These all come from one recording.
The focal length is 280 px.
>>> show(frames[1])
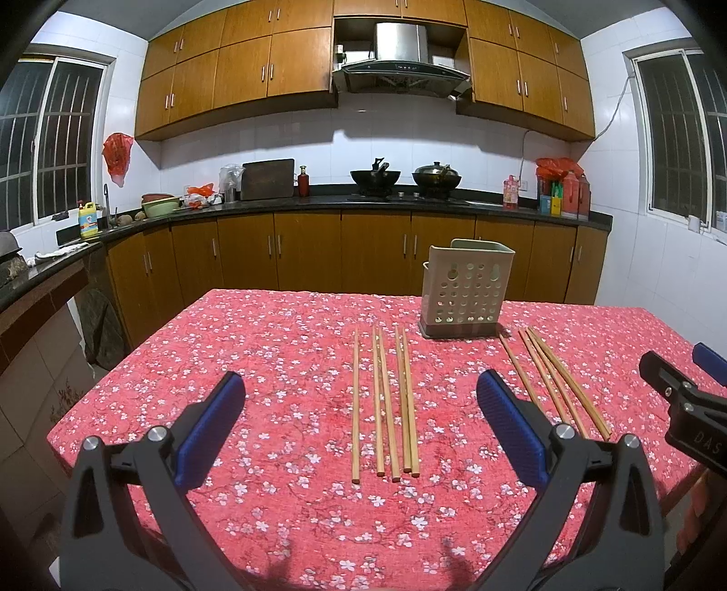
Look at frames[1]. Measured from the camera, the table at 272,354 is 37 centimeters away.
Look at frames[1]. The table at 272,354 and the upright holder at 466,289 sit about 30 centimeters from each other.
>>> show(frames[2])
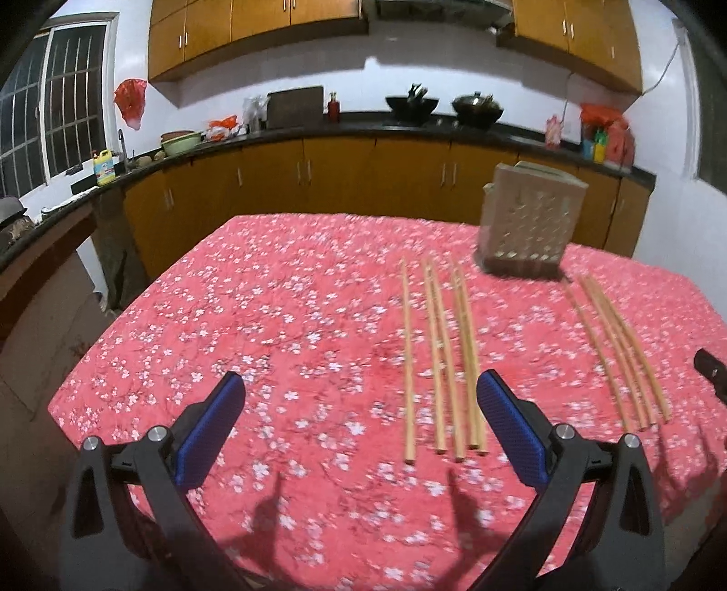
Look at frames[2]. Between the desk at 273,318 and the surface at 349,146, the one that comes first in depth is the desk at 273,318.
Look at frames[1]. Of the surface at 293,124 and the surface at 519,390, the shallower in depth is the surface at 519,390.
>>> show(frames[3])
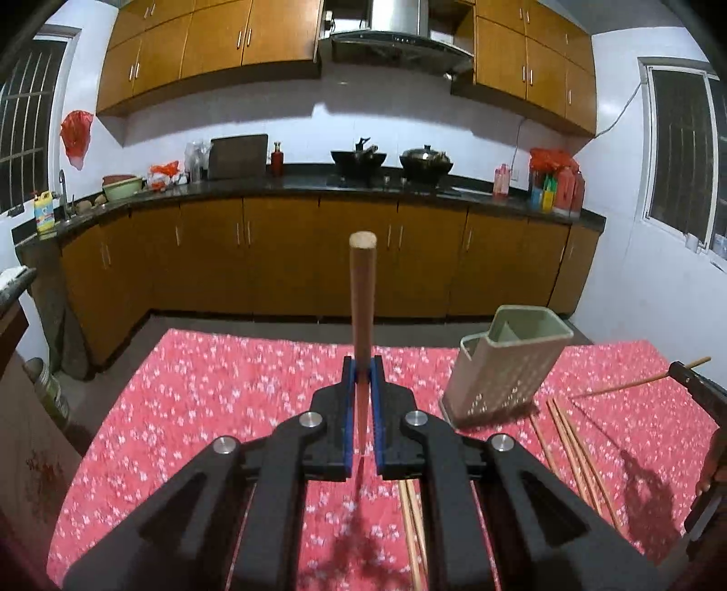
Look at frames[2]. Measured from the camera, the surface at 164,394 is 19 centimeters away.
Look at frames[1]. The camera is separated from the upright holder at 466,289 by 39 centimeters.
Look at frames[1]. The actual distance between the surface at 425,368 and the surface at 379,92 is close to 204 centimeters.
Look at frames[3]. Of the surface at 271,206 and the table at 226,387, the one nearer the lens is the table at 226,387.
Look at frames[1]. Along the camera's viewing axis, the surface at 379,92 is 164 centimeters out.
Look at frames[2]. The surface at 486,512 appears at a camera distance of 12 centimeters.
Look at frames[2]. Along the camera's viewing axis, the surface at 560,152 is 113 centimeters out.
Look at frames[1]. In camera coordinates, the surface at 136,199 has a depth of 161 centimeters.
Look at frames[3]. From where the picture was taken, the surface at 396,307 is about 158 centimeters away.
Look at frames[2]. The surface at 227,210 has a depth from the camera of 155 centimeters.
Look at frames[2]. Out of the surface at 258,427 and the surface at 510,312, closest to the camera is the surface at 258,427.
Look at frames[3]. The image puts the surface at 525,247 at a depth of 146 centimeters.
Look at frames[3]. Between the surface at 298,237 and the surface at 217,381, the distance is 108 centimeters.
